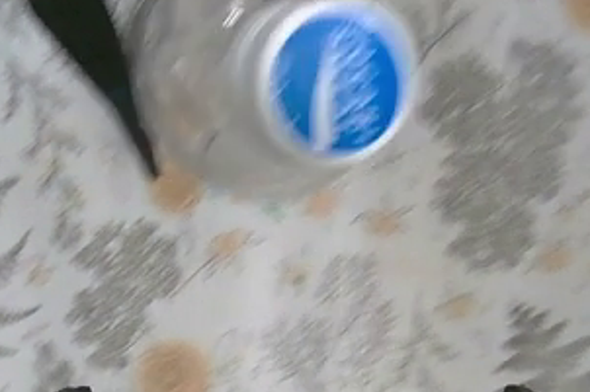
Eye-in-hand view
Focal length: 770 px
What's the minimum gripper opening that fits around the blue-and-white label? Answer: approximately 2.3 cm
